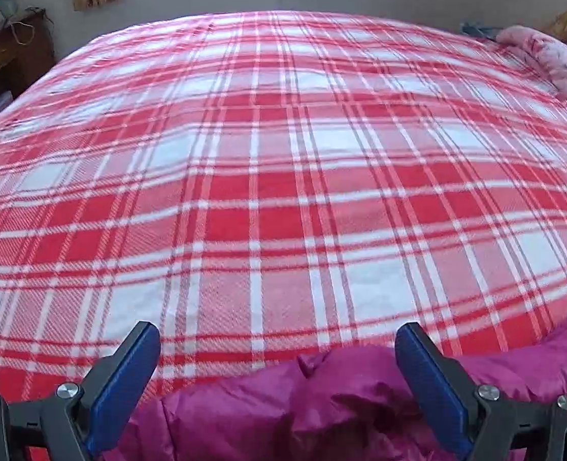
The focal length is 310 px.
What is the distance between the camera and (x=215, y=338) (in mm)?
166

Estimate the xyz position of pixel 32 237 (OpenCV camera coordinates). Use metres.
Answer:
(-0.227, 0.004, 0.216)

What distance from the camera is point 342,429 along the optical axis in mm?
107

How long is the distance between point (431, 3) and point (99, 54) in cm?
173.9

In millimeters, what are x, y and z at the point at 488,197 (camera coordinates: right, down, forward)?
(192, -32, 246)

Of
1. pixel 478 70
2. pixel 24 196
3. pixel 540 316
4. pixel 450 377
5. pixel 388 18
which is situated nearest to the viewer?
pixel 450 377

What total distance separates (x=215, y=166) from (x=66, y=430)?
0.792ft

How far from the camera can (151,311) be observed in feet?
0.580

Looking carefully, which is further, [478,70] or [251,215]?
[478,70]

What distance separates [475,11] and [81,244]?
2.169 meters

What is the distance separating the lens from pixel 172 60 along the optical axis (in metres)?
0.481

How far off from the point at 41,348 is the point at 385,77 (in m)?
0.527

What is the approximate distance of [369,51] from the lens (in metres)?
0.529

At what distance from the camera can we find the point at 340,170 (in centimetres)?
26.5

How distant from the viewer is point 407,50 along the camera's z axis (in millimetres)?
552

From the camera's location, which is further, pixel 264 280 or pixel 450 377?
pixel 264 280

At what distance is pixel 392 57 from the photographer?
507mm

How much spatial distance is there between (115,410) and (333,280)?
0.494 ft

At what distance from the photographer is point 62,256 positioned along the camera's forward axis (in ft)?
0.669

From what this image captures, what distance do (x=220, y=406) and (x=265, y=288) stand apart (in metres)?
0.084

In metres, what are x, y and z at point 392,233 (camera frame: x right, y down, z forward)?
(0.080, 0.002, 0.220)

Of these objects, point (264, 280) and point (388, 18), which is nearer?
point (264, 280)

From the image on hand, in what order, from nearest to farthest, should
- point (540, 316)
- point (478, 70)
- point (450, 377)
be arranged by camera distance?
point (450, 377)
point (540, 316)
point (478, 70)
